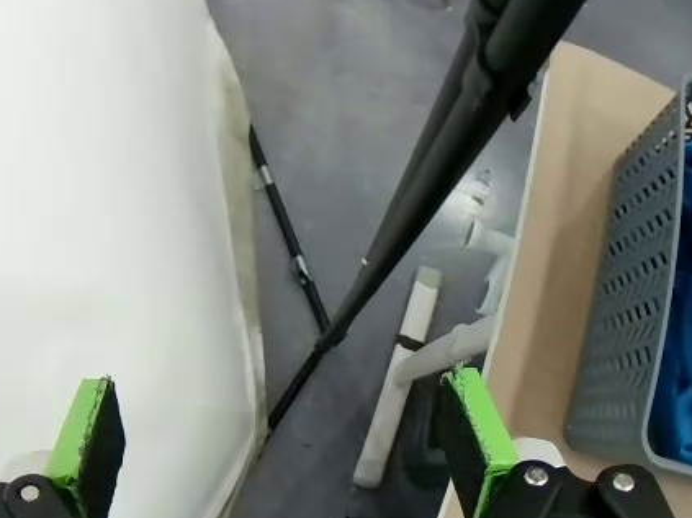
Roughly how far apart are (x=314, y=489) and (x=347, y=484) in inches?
2.88

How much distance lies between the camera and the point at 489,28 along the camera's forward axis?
0.228 metres

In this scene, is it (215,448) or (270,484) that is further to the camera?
(270,484)

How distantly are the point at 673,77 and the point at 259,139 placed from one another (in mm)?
1321

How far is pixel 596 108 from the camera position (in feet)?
1.743

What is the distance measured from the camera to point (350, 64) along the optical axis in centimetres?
150.2

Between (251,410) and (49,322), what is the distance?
33.67 inches

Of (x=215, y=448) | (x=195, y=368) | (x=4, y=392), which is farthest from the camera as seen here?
(x=215, y=448)

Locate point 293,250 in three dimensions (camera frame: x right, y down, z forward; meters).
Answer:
(-0.118, -0.018, 1.343)

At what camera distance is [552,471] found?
10.3cm

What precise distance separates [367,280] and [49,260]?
1.012 feet

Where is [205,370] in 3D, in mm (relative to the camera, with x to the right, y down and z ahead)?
(-208, 167, 857)

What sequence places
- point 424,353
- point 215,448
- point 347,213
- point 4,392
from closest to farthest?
point 4,392 < point 215,448 < point 424,353 < point 347,213

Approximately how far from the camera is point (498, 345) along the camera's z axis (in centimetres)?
45.8

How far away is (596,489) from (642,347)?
0.311 m

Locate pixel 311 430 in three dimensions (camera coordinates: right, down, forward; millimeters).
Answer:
(-72, 381, 1278)

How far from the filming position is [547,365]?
1.506 ft

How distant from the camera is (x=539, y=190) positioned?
19.62 inches

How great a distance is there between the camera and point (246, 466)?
1199 mm

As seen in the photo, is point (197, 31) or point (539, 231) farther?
point (197, 31)

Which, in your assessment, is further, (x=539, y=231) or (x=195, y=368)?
(x=195, y=368)

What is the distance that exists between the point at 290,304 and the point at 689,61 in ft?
5.012

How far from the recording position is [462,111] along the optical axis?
0.280 meters
